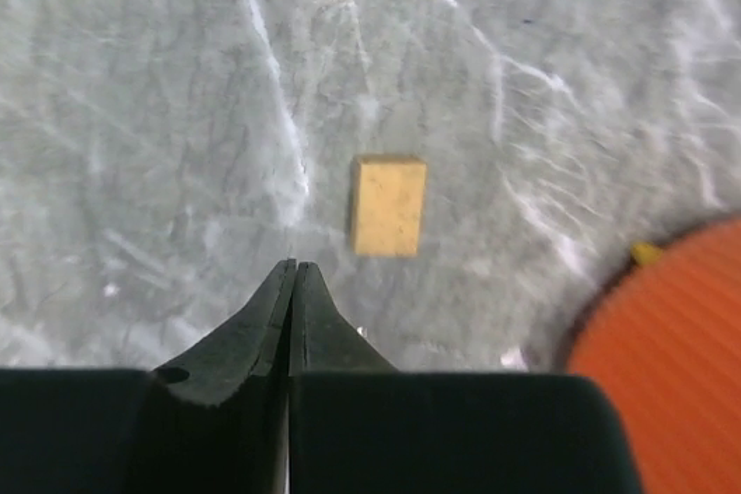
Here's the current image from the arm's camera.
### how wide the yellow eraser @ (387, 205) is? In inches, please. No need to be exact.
1

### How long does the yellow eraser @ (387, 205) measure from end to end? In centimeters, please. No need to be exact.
3

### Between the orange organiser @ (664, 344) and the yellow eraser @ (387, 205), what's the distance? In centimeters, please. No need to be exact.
9

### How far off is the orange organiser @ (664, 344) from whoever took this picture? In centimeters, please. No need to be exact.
16

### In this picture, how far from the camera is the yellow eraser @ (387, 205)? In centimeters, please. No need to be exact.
18

